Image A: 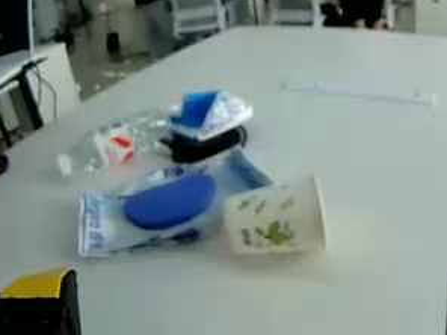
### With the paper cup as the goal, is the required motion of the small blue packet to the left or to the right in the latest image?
Right.

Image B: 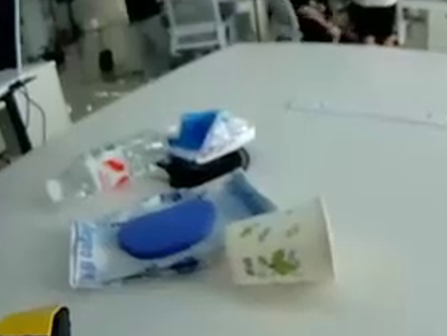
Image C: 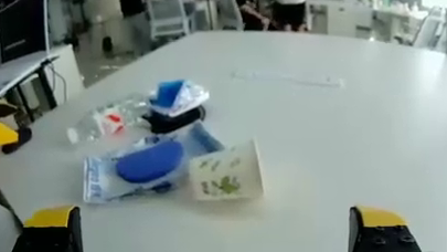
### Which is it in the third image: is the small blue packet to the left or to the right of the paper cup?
Left.

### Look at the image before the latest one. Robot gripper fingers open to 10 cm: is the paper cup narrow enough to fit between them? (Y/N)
Y.

